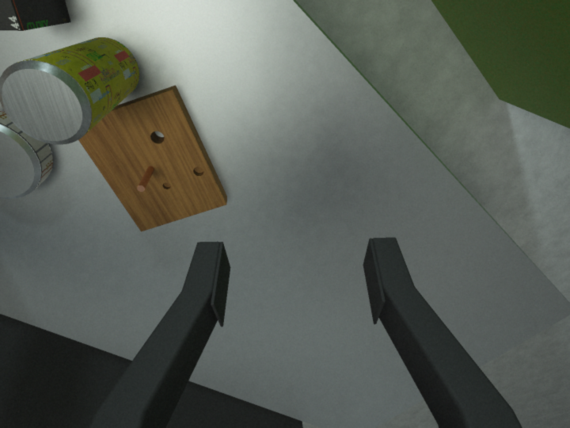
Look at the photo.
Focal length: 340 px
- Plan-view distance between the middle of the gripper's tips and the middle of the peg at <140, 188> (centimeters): 14
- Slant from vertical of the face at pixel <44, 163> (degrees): 0
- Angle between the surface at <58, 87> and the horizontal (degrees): 0
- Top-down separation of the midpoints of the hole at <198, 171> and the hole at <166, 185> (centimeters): 4
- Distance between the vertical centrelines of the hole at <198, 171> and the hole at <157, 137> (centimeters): 5
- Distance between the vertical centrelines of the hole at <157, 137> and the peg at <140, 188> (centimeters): 4
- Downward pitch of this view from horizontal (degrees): 56
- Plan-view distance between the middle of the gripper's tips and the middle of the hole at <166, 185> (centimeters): 14
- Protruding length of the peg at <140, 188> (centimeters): 4
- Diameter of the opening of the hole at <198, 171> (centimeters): 1
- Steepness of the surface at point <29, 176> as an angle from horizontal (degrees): 1
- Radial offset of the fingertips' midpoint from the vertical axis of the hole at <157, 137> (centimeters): 12
